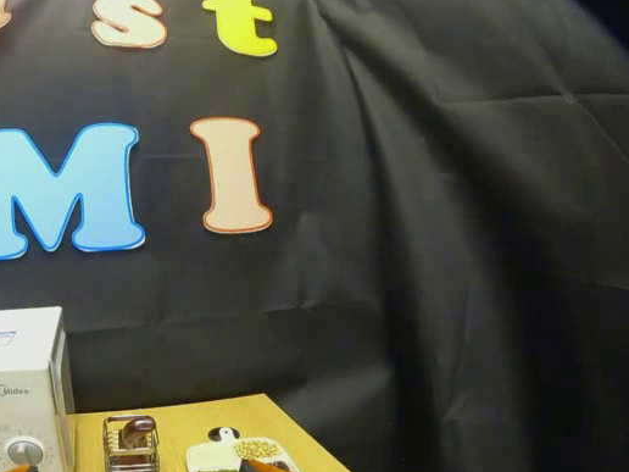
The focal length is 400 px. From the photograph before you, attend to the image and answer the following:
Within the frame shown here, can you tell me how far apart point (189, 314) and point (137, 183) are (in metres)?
0.322

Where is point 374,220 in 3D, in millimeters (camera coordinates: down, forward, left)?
(-47, 977, -153)

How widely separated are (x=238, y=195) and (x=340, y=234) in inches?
10.50

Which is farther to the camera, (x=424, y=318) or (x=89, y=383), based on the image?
(x=424, y=318)

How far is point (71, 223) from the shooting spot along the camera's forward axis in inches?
25.01

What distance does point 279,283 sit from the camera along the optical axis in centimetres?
86.4

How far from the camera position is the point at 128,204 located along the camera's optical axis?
0.706 meters

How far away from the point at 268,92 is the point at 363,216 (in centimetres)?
41.3

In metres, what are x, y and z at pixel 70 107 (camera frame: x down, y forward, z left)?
(-0.330, 0.662, 0.461)

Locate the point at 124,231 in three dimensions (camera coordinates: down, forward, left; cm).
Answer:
(-1.8, 69.4, 36.2)

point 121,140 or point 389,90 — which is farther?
point 389,90

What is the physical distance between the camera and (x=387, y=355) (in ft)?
3.022

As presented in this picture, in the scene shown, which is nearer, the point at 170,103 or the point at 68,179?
the point at 68,179

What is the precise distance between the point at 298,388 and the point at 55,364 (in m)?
0.620

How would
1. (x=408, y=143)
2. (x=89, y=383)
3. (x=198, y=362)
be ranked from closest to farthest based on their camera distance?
(x=89, y=383)
(x=198, y=362)
(x=408, y=143)

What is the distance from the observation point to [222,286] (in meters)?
0.791

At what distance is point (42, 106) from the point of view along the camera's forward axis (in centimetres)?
62.7

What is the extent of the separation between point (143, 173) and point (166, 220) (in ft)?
0.394

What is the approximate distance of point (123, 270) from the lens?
2.232 ft

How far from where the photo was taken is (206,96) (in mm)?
849

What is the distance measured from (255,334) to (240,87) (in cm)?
66.5

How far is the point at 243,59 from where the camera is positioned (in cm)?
93.1

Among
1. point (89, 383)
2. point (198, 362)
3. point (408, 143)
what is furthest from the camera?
point (408, 143)
